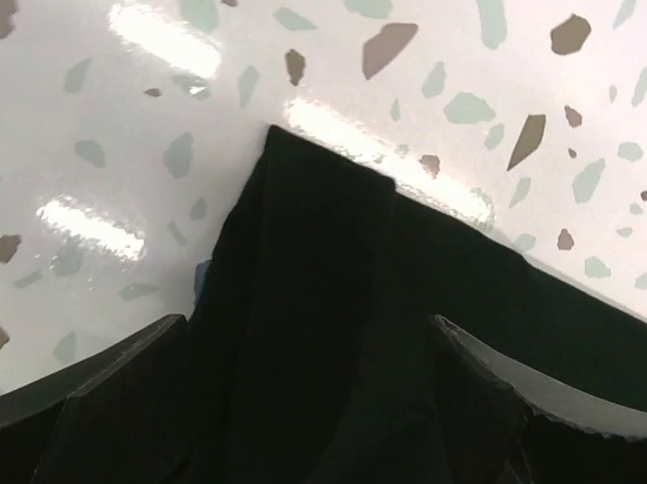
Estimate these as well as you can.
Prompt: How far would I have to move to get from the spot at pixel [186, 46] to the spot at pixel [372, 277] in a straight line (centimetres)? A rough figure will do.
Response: The distance from the spot at pixel [186, 46] to the spot at pixel [372, 277] is 11 centimetres.

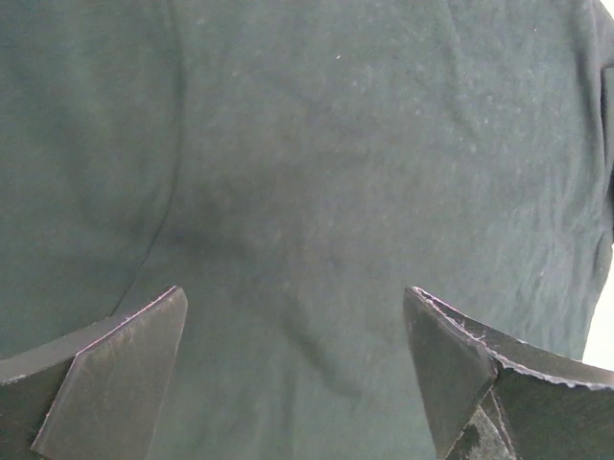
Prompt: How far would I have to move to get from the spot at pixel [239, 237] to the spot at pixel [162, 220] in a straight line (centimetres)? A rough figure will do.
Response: The distance from the spot at pixel [239, 237] to the spot at pixel [162, 220] is 4 centimetres.

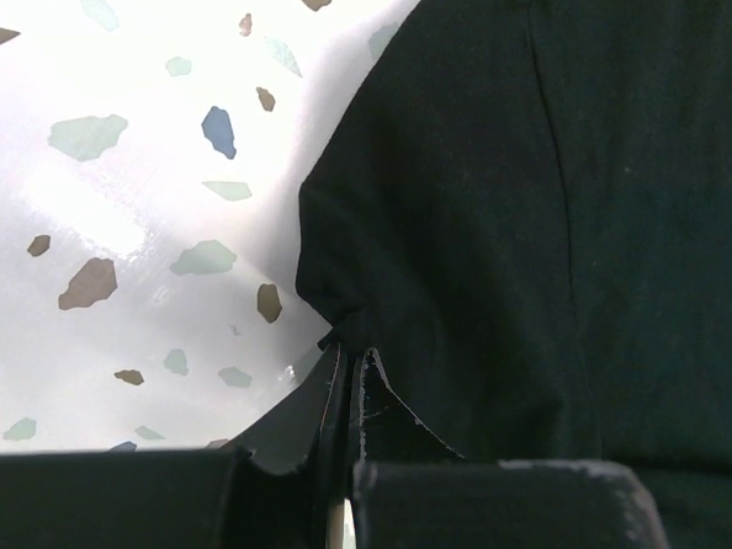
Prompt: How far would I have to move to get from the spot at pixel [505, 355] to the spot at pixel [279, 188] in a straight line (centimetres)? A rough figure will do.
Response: The distance from the spot at pixel [505, 355] to the spot at pixel [279, 188] is 10 centimetres.

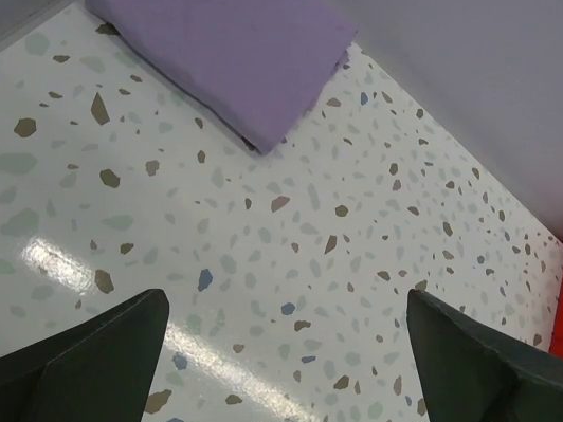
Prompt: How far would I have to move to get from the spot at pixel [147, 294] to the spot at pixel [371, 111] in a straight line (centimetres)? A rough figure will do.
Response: The distance from the spot at pixel [147, 294] to the spot at pixel [371, 111] is 47 centimetres.

